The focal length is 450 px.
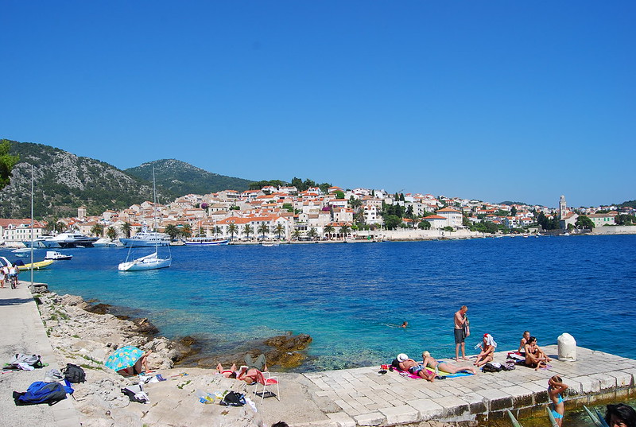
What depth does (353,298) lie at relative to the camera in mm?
24656

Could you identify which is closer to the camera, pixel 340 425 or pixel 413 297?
pixel 340 425

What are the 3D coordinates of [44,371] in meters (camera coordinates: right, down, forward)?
(-4.60, 2.66, 7.55)

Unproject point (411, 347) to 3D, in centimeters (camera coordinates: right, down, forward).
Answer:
(281, 404, 1353)

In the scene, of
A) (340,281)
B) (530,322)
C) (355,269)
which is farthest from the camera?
(355,269)

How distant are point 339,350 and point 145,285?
76.8 ft

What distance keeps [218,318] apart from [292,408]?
1269 centimetres

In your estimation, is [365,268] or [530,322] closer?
[530,322]

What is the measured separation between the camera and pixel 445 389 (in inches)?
311

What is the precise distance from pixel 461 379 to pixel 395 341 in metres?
6.02

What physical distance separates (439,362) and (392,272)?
32022 mm

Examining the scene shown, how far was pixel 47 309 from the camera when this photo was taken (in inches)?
706

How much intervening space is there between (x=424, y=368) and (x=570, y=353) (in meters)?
3.33

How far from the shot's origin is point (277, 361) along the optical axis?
1232 centimetres

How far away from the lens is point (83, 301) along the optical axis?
23406 millimetres

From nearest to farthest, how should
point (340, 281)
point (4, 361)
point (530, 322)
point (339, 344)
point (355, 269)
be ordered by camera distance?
point (4, 361), point (339, 344), point (530, 322), point (340, 281), point (355, 269)

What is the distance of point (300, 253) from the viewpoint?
74.9 m

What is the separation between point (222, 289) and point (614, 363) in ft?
77.3

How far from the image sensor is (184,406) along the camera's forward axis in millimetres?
6715

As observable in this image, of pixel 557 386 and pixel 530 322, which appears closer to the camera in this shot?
pixel 557 386

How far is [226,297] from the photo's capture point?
83.5 feet

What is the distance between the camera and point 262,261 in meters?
57.3

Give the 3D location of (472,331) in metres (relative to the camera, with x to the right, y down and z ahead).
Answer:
(5.46, 4.15, 15.88)
